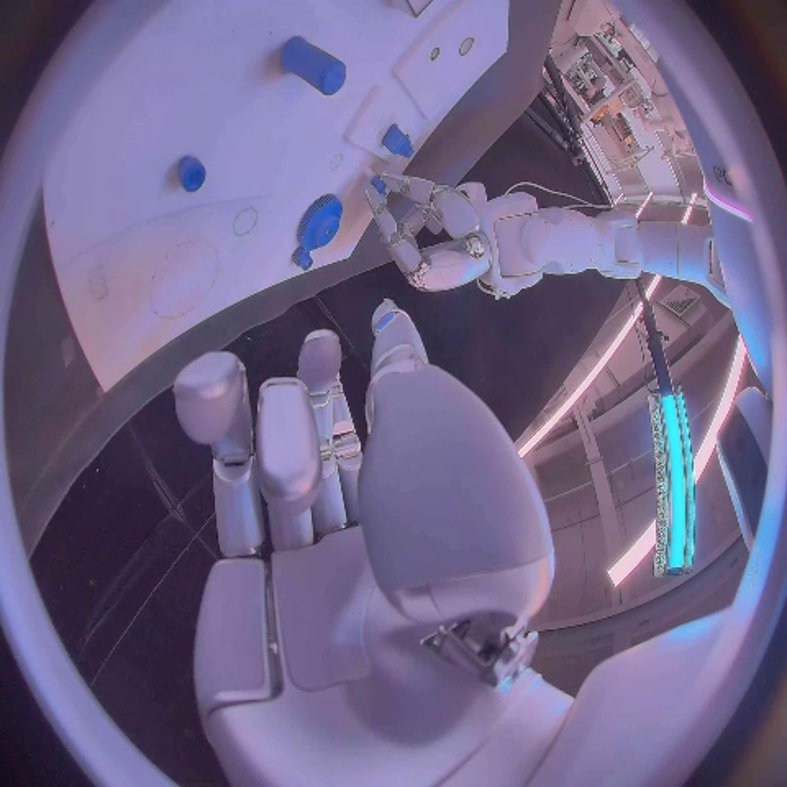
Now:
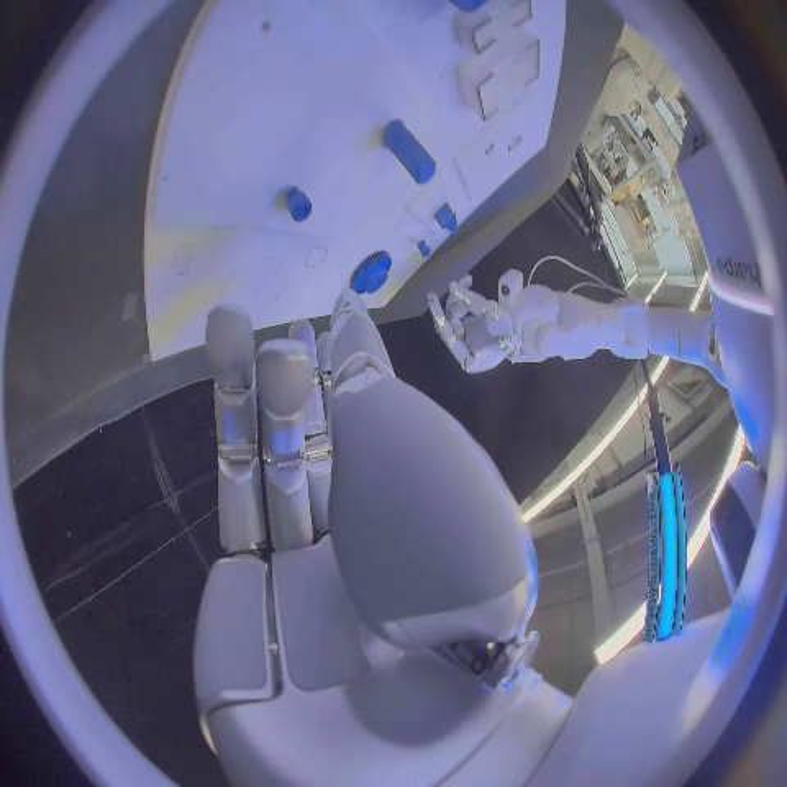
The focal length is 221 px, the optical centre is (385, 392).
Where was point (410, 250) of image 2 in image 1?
[362, 188]
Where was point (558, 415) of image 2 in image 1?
[551, 340]
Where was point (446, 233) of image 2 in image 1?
[403, 161]
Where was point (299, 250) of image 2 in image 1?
[221, 221]
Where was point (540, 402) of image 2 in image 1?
[531, 329]
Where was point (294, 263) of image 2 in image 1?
[220, 237]
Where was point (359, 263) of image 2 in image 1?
[302, 215]
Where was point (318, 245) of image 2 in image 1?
[244, 208]
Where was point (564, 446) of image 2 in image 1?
[560, 371]
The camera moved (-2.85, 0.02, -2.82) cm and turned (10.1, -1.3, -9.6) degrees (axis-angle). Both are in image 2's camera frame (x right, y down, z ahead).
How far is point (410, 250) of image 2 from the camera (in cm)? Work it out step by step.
Match in image 1: (362, 188)
Lens distortion: too large to triangulate
Depth by eye ≈ 30.9 cm
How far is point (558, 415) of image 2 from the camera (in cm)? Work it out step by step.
Match in image 1: (551, 340)
Lens distortion: too large to triangulate
Depth by eye ≈ 85.8 cm
